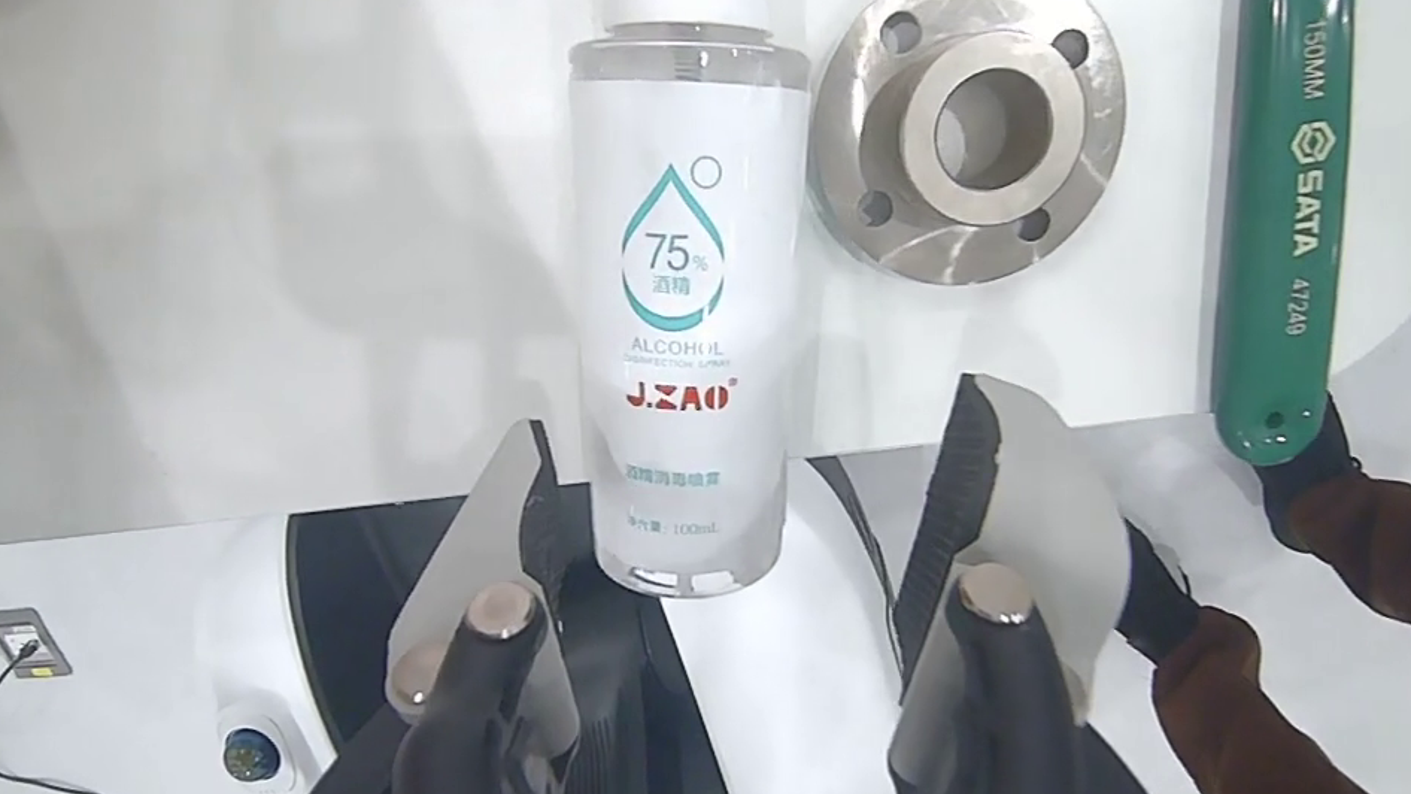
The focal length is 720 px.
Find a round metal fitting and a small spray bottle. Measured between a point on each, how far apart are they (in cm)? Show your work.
Round metal fitting: pixel (968, 114), depth ≈ 12.1 cm
Small spray bottle: pixel (683, 102), depth ≈ 10.3 cm
Difference across the image ≈ 4.8 cm
Depth difference = 12.1 - 10.3 = 1.8 cm
Distance = √(difference across the image² + depth difference²) = √(4.8² + 1.8²) = 5.1 cm
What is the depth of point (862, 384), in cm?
15.5
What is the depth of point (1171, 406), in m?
0.154
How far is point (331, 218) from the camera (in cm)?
14.8
